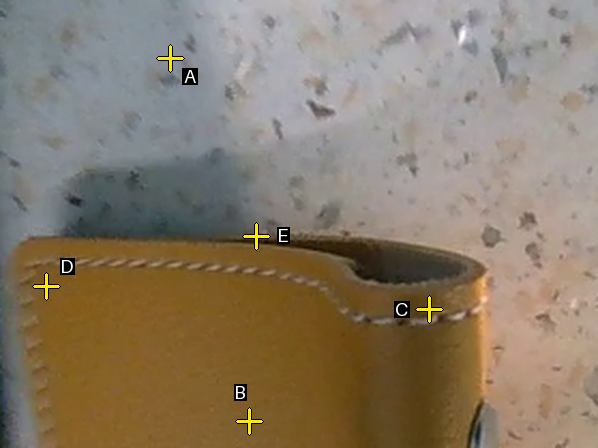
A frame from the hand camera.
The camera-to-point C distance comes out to 3 in.
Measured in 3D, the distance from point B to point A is 2 in.
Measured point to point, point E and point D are 1 in apart.
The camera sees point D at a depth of 4 in.
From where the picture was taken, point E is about 4 in away.
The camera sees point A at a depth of 4 in.
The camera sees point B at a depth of 4 in.
